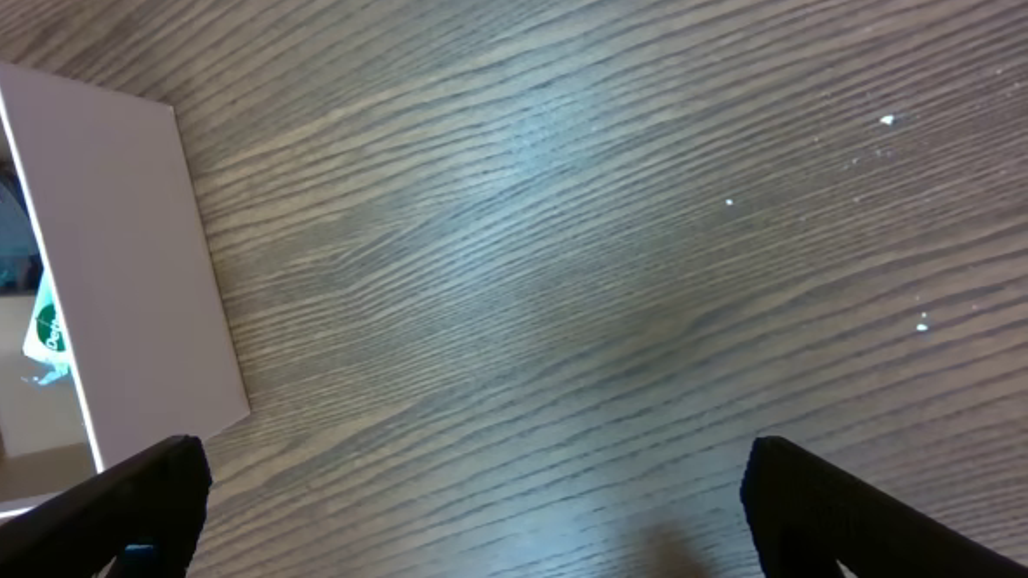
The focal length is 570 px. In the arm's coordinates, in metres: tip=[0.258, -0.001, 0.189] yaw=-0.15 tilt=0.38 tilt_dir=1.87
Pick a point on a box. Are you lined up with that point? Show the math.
Box: at (18, 438)
Going straight down, the gripper lands at: (536, 298)
Offset right in the picture ≈ -0.334 m
Offset up in the picture ≈ -0.103 m
Picture right, in the arm's axes = (cos(yaw), sin(yaw)) = (cos(-0.15), sin(-0.15)) = (0.989, -0.149)
Picture up, in the arm's axes = (-sin(yaw), cos(yaw)) = (0.149, 0.989)
Move = offset right · picture right + offset up · picture up = -0.334 · (0.989, -0.149) + (-0.103) · (0.149, 0.989) = (-0.346, -0.052) m
Target = tip + move = (0.258, -0.001) + (-0.346, -0.052) = (-0.088, -0.053) m
Distance to move = √((-0.346)² + (-0.052)²) = 0.350 m
Lined up (within 0.02 m)? 0.350 ≥ 0.02, so no
